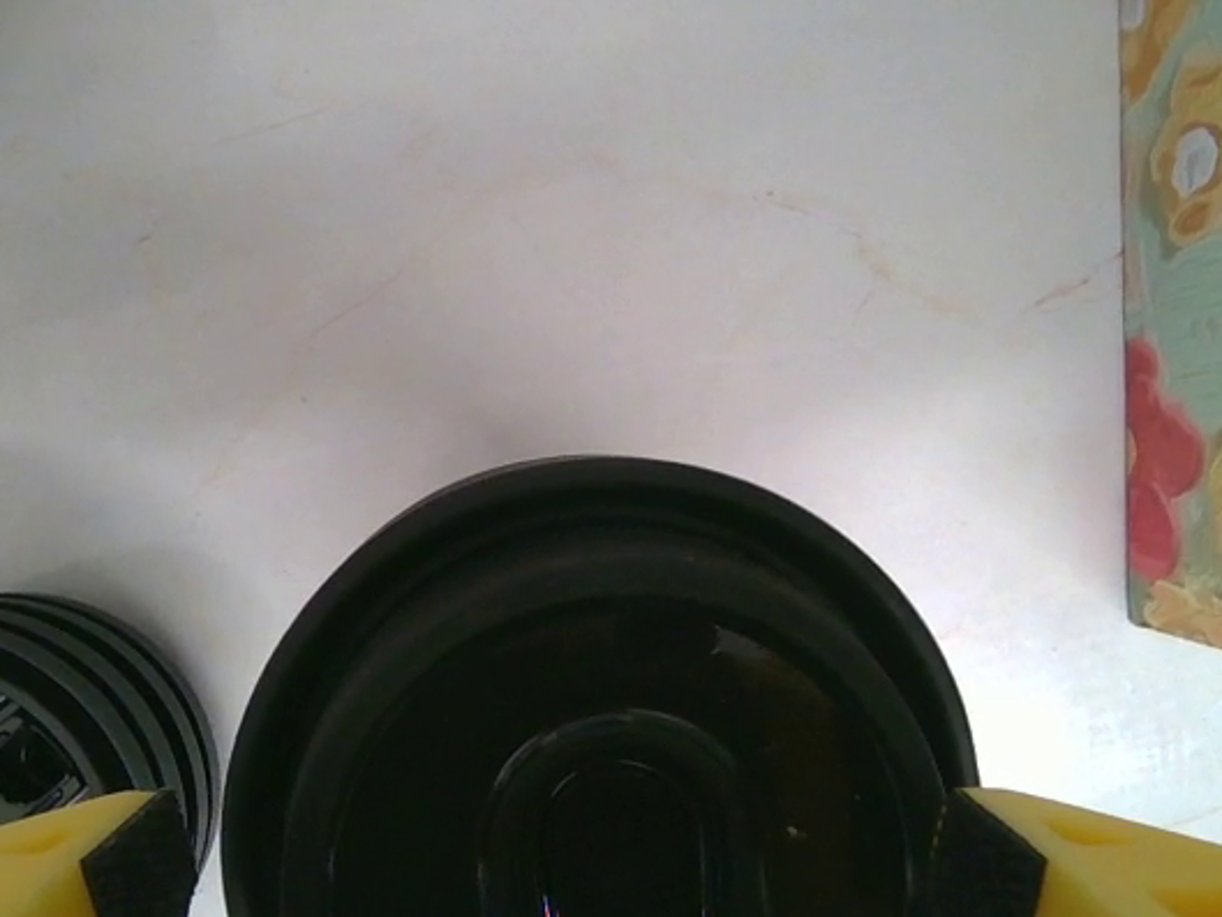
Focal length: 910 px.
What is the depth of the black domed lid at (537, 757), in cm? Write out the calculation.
Physical span: about 8.4 cm
Opposite edges: (236, 757), (969, 757)
Apparent span = 969 - 236 = 733 px
Depth = focal length * physical span / apparent span = 910 * 8.4 / 733 = 10.4 cm
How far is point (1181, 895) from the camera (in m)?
0.069
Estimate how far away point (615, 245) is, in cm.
20.9
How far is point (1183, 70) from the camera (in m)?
0.187
